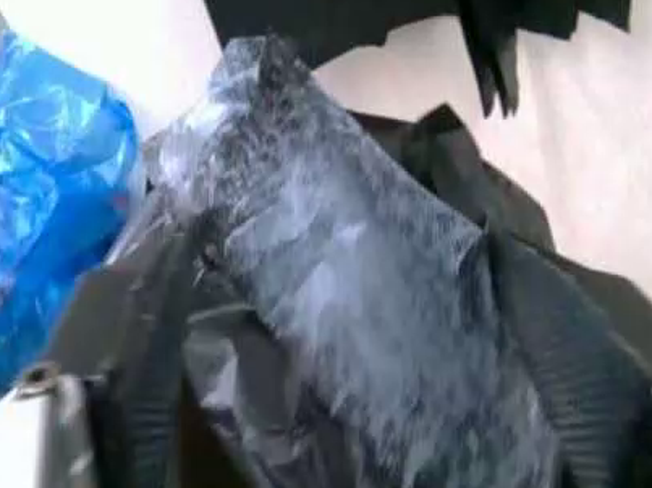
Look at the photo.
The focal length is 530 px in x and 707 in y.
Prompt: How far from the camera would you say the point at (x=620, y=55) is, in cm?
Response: 39

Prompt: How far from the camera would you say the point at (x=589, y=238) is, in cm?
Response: 49

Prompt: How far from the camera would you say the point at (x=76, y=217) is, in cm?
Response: 65

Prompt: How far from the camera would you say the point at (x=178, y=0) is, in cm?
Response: 52

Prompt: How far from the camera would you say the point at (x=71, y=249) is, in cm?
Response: 67

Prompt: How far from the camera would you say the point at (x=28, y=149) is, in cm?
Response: 62

